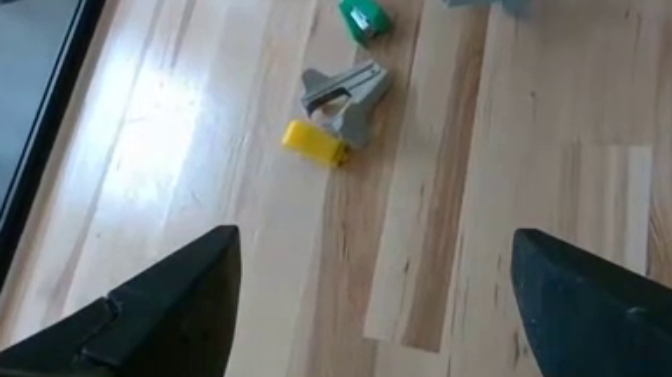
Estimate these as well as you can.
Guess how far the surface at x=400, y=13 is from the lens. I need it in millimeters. about 370 millimeters
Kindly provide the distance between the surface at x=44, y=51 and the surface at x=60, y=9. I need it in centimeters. about 22.8 centimeters
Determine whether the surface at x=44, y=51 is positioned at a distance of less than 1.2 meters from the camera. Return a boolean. false
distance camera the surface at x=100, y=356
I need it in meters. about 0.061 meters
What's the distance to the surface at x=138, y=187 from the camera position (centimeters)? about 44.7 centimeters
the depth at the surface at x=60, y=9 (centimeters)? about 257.4 centimeters
